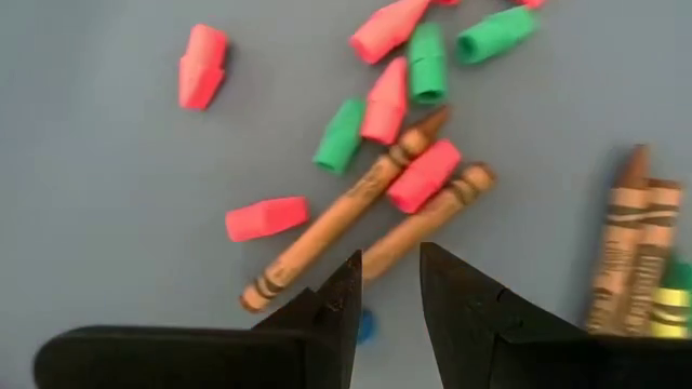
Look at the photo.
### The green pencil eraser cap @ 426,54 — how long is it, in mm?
23

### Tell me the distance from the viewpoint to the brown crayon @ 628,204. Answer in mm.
103

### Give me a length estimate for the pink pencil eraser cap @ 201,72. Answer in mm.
25

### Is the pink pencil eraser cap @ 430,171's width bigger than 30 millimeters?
no

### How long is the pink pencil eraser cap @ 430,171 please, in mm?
26

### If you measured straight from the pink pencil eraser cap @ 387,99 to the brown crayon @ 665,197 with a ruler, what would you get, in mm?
86

